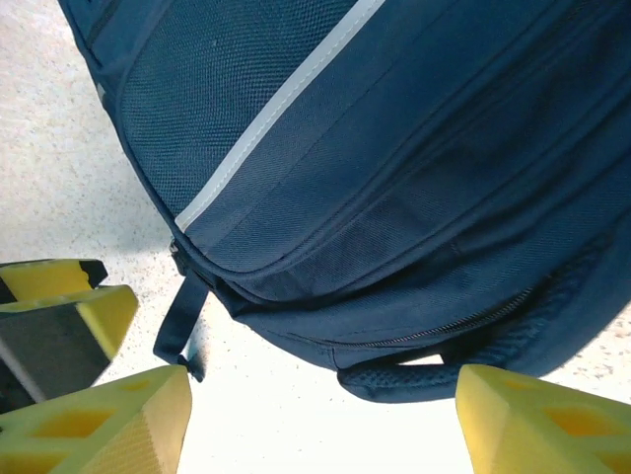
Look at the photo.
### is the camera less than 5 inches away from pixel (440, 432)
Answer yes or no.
No

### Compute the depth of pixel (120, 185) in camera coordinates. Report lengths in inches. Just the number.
15.0

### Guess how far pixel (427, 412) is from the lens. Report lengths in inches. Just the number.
8.8

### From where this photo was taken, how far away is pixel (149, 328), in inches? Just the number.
14.1

